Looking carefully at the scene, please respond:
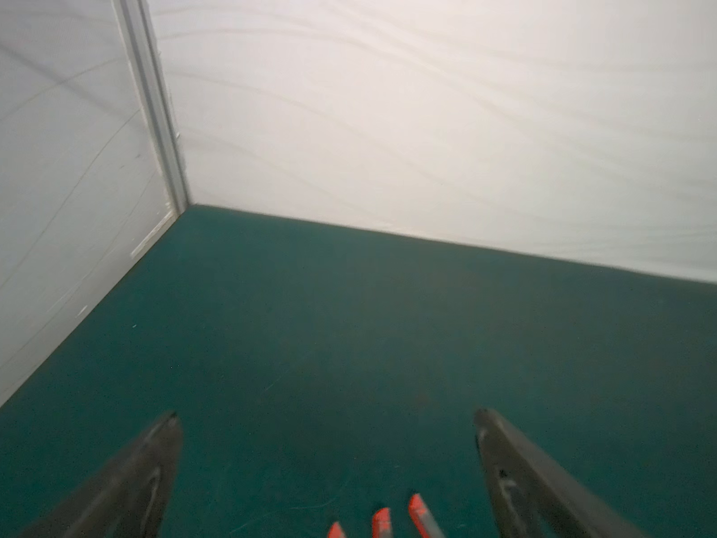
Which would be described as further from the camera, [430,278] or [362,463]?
[430,278]

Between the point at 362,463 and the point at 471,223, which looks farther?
the point at 471,223

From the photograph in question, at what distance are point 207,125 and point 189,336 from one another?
297mm

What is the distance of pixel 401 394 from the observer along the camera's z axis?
32.9 cm

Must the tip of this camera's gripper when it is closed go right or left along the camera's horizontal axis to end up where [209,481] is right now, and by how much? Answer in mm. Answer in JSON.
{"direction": "left", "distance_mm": 117}

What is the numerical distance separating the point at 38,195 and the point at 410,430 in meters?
0.457

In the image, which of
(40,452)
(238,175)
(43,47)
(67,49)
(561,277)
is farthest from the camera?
(561,277)

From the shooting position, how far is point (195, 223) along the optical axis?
493 mm

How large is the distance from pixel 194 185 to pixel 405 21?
1.295 ft

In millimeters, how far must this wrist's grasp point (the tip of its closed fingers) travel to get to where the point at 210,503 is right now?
221

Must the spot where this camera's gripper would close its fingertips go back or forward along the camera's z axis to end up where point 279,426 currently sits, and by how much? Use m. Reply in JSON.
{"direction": "forward", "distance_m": 0.190}

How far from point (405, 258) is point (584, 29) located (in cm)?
32.8

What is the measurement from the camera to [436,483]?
0.907 ft

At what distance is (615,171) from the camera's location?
0.468 metres

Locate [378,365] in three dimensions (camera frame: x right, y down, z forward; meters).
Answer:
(0.020, 0.102, 0.351)

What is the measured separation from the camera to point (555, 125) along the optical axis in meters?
0.424

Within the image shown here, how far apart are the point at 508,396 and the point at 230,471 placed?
289 millimetres

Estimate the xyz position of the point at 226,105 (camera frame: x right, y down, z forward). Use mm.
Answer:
(-195, -223, 415)

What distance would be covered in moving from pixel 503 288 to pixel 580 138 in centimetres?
21.4

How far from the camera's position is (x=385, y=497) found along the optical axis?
26.1 centimetres

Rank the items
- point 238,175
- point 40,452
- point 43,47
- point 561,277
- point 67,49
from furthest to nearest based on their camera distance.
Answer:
point 561,277
point 238,175
point 67,49
point 43,47
point 40,452

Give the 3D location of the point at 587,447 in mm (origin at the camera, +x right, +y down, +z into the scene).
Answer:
(219, 161, 322)

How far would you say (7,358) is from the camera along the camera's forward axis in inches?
11.35

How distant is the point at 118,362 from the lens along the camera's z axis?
305mm

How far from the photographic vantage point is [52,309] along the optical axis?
12.99 inches

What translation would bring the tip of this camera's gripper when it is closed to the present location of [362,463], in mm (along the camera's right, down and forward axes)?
(12, 115, 180)

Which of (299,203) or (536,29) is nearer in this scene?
(536,29)
